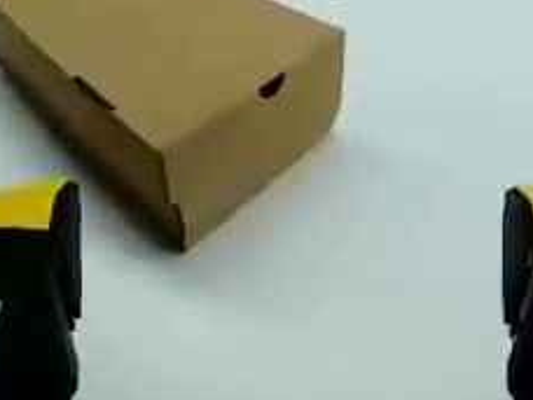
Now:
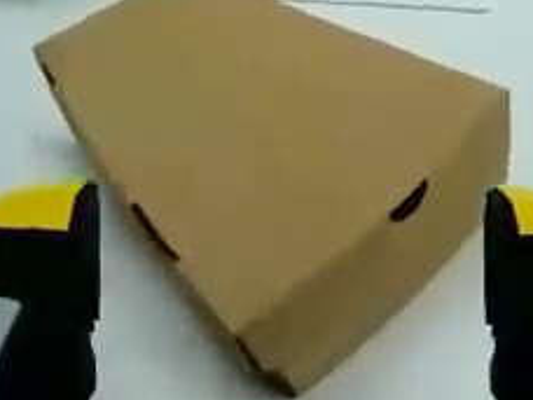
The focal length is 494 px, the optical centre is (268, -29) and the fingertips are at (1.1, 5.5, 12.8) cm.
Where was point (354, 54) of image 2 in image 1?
out of view
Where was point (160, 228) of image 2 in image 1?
[98, 89]
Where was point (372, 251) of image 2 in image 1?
[247, 114]
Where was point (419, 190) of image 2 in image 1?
[279, 79]
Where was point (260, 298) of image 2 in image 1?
[174, 128]
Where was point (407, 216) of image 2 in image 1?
[272, 95]
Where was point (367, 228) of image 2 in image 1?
[245, 93]
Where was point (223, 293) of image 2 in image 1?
[145, 124]
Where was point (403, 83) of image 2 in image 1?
[267, 17]
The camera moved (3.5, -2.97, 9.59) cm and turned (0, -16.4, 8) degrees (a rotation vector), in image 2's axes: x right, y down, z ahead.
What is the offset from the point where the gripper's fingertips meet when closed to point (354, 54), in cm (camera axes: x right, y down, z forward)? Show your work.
Match in image 1: out of view, so can't triangulate
Depth by eye ≈ 25.8 cm
Right of the camera ≈ 4.5 cm
Down from the camera ≈ 4.5 cm
From the fingertips = (right, down, depth) - fingertips = (4.5, 4.5, 25.8) - (1.1, 5.5, 12.8) = (3.4, -1.0, 13.0) cm
Is that point where the fingertips would close? no
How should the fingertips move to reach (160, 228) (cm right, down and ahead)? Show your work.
Match in image 1: (98, 89)
Lens distortion: too large to triangulate
Depth by eye ≈ 17.6 cm
Right of the camera ≈ -4.4 cm
Down from the camera ≈ 10.3 cm
From the fingertips = (right, down, depth) - fingertips = (-4.4, 10.3, 17.6) - (1.1, 5.5, 12.8) = (-5.5, 4.8, 4.8) cm
Is that point where the fingertips would close? no
